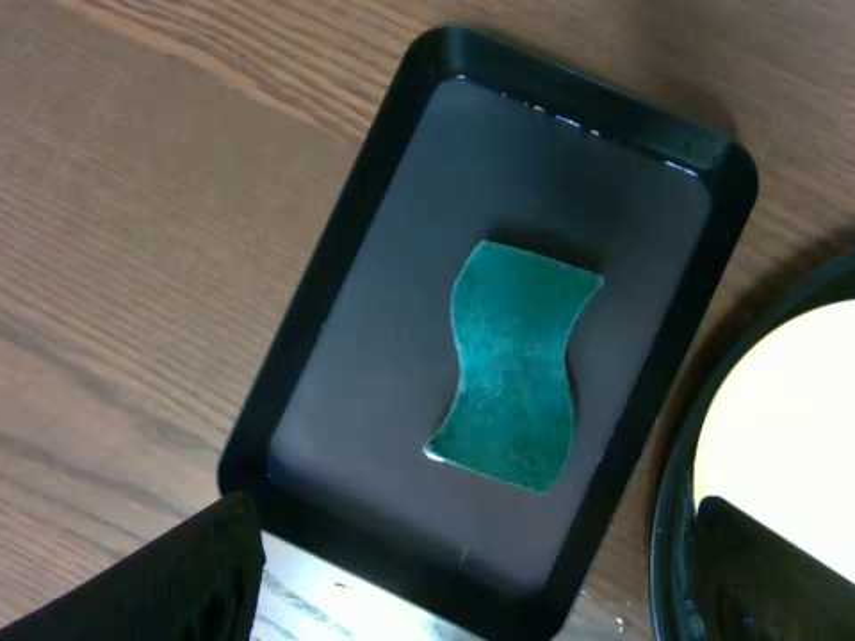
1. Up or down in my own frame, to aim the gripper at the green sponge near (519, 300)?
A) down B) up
A) down
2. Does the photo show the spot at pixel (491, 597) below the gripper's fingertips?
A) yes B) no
A) yes
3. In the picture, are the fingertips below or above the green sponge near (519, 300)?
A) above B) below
B) below
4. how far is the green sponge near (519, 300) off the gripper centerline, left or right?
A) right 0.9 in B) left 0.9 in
A) right 0.9 in
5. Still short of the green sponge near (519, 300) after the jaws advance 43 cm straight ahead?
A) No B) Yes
A) No
